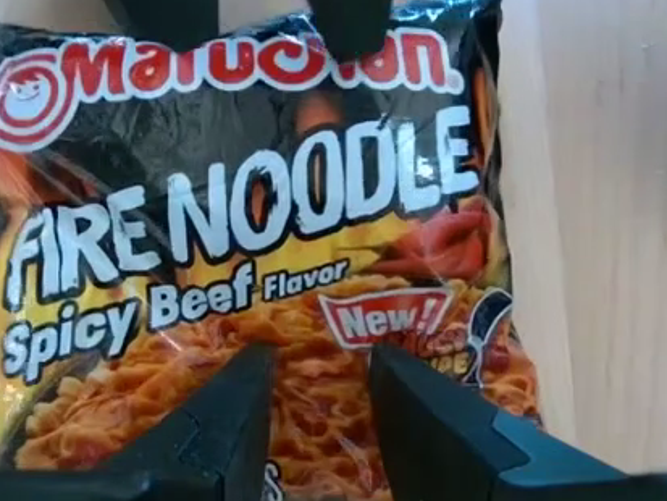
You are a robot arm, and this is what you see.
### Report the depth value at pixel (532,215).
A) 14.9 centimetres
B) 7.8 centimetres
A

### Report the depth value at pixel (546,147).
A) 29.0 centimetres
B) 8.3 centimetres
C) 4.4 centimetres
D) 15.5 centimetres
D

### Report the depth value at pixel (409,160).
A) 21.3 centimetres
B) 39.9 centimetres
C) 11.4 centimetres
C

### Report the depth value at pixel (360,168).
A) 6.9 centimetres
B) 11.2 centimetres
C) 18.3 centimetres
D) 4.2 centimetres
B

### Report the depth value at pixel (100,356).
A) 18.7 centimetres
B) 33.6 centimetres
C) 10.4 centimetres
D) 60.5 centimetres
C

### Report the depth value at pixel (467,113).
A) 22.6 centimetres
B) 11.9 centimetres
B

